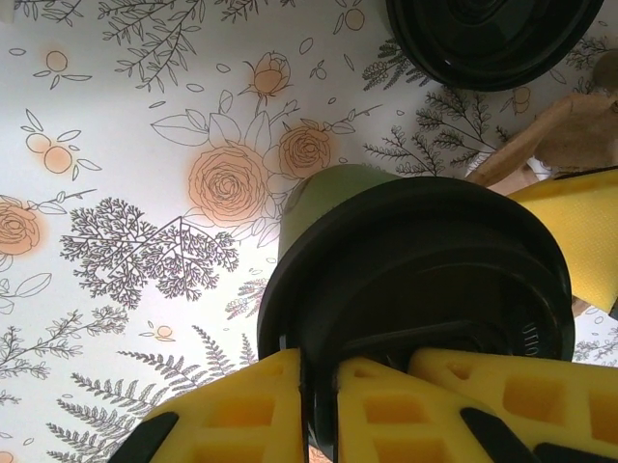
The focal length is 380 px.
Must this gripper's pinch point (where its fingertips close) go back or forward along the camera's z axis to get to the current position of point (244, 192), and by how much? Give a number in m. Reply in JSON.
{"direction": "forward", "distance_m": 0.098}

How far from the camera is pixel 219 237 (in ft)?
0.647

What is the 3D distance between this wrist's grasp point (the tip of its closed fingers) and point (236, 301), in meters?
0.125

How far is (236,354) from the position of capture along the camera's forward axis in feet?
0.728

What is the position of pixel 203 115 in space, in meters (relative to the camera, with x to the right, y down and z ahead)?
(-0.051, -0.055, 0.176)

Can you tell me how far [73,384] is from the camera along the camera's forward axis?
0.210 metres

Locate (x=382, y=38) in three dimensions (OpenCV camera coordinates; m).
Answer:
(0.034, -0.093, 0.179)

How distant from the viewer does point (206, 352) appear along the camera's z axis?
21.8cm

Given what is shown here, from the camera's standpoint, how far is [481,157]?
0.208 metres

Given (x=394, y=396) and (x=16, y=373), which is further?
(x=16, y=373)

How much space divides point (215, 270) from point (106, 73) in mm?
106

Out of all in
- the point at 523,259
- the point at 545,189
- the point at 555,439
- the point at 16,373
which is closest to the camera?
the point at 555,439

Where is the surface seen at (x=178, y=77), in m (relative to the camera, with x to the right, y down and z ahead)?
(-0.061, -0.070, 0.169)

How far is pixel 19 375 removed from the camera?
0.666 ft

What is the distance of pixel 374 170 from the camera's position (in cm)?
19.1

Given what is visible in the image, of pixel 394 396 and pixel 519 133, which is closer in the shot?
pixel 394 396

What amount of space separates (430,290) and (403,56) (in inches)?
5.49

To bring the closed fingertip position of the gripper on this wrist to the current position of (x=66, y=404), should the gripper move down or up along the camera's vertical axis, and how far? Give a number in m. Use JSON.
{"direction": "down", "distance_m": 0.065}

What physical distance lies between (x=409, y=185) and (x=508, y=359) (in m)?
0.043

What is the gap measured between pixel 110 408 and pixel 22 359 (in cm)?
5.5

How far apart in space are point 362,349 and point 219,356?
6.23 inches

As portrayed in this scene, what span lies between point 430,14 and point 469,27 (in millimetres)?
21

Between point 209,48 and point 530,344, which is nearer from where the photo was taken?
point 530,344

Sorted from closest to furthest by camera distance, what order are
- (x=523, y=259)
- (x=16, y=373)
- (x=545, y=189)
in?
1. (x=523, y=259)
2. (x=545, y=189)
3. (x=16, y=373)

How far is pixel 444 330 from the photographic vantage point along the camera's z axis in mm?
89

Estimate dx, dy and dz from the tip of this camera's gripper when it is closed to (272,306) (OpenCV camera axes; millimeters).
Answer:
(-12, -16, 0)

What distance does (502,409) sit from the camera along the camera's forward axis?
6.5 cm
